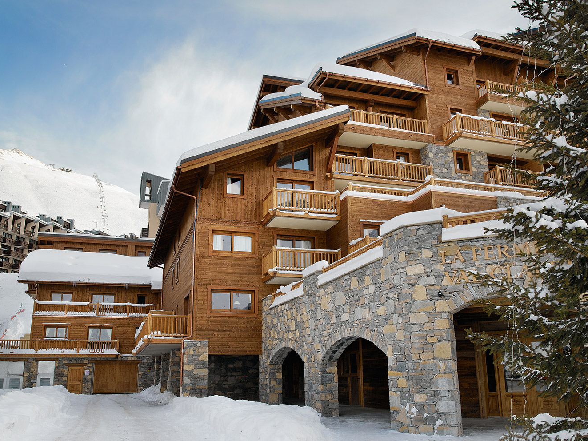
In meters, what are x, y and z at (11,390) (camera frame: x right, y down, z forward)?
(-15.28, 9.20, 26.73)

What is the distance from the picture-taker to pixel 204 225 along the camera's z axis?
60.4ft

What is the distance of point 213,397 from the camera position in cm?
1375

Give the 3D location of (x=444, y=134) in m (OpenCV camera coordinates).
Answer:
(7.11, -4.06, 22.29)

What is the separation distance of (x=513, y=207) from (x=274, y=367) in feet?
43.6

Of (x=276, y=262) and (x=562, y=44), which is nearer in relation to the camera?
(x=562, y=44)

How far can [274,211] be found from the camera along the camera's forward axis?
17698 mm

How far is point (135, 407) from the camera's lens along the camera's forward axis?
1927cm

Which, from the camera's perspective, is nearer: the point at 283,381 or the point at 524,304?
the point at 524,304

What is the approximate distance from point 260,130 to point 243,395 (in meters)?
10.5

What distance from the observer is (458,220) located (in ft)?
31.3

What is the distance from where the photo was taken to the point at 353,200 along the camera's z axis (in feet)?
60.4

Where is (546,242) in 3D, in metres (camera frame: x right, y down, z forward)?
(2.55, 0.22, 4.73)

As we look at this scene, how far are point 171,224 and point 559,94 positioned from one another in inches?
831

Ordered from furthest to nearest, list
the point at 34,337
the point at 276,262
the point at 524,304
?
the point at 34,337
the point at 276,262
the point at 524,304

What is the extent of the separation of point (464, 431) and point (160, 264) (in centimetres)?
2947

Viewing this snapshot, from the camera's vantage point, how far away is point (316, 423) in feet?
30.9

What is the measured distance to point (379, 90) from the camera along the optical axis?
23261 millimetres

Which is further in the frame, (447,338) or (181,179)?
(181,179)

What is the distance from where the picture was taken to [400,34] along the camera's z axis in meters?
23.6

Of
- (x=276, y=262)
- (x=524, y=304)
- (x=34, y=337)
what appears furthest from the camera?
(x=34, y=337)

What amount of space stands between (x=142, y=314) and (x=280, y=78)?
18579mm

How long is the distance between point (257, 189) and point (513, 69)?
50.6ft
